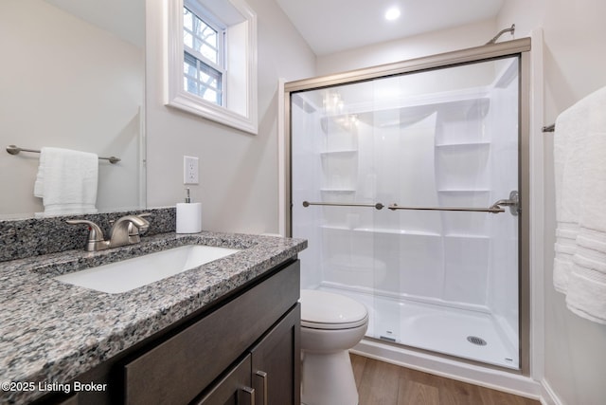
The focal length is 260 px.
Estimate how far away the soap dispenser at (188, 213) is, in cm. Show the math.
Edges: (188, 187), (188, 234)
Physical size ≈ 18.3 cm
Apparent size = 234 − 187 = 47 px
Distance = focal length × physical size / apparent size = 260 × 18.3 / 47 = 101.2 cm
